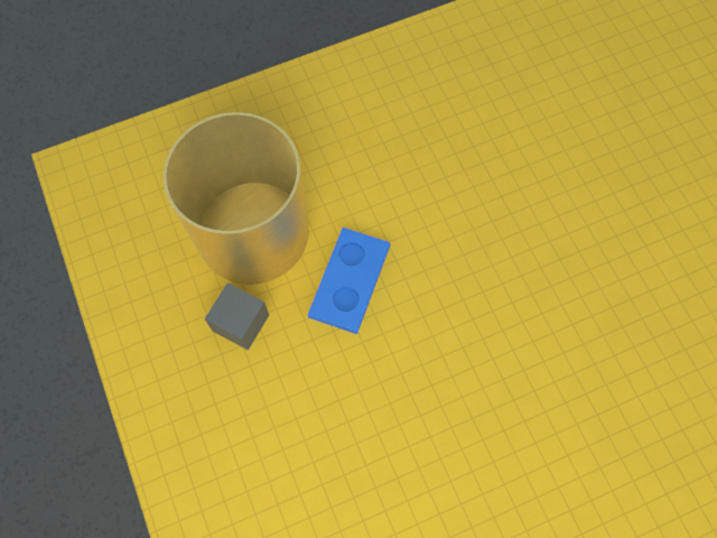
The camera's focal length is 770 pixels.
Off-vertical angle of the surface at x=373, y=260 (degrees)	90
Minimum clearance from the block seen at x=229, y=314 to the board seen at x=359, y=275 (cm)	3.8
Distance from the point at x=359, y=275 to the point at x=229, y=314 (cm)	13.3
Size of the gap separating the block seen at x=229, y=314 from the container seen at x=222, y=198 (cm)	1.3
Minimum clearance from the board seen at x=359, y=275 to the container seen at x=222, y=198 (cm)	2.9
